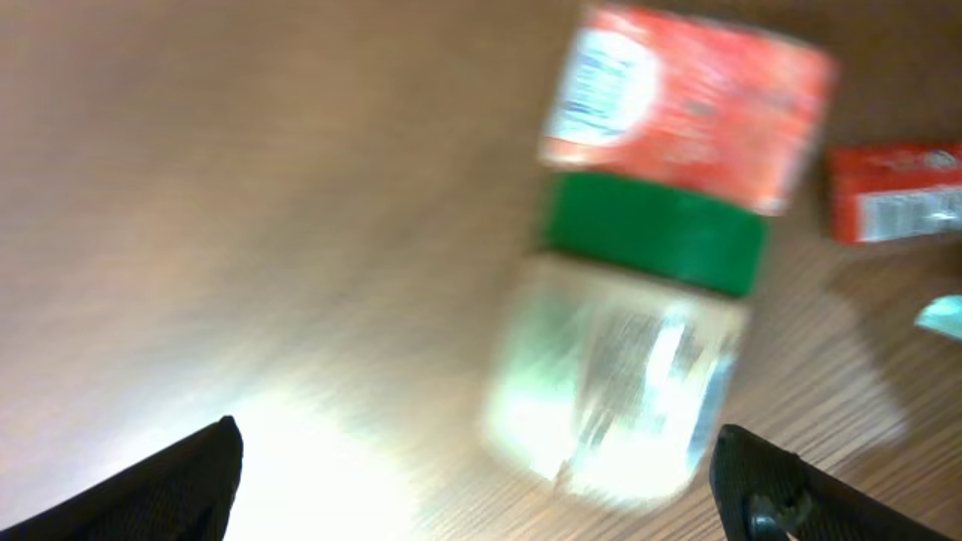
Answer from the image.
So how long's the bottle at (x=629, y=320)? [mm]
123 millimeters

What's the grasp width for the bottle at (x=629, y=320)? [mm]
83 millimeters

